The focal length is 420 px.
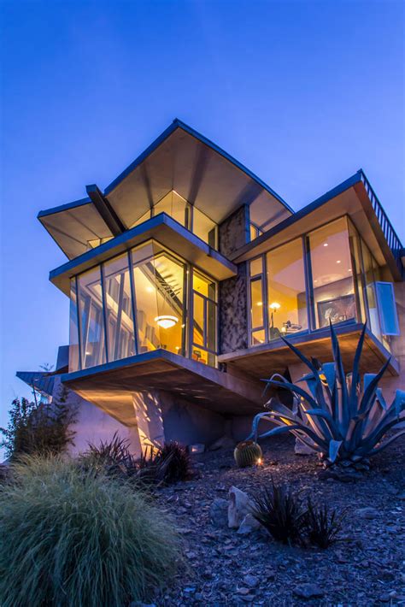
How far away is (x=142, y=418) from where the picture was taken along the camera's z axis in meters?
12.0

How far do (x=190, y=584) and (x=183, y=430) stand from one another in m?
9.41

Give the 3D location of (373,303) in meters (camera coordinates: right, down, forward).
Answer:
(4.56, 0.01, 11.16)

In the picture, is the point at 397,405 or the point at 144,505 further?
the point at 397,405

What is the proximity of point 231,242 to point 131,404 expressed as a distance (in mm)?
6340

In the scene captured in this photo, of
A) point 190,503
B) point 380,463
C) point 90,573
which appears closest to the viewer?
point 90,573

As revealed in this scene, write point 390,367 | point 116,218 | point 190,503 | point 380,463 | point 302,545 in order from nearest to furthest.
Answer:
point 302,545
point 190,503
point 380,463
point 390,367
point 116,218

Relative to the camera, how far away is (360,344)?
673 centimetres

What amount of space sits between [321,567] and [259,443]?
875 cm

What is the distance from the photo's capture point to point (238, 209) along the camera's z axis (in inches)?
573

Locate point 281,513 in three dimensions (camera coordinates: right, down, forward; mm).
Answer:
(751, 1994, 3988)

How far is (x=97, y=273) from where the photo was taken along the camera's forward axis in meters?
12.6

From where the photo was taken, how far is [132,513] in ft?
12.1

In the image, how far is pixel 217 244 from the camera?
14641mm

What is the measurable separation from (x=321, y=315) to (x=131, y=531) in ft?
25.5

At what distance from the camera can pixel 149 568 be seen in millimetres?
3463

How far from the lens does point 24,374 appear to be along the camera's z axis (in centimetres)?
1853

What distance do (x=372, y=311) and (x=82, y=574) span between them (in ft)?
31.4

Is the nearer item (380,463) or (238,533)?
(238,533)

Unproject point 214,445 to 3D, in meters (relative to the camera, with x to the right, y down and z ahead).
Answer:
(0.35, 4.38, 12.91)

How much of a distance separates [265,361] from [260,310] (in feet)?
4.67

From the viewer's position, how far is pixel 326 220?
1071 centimetres

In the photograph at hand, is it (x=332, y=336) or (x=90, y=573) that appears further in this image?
(x=332, y=336)
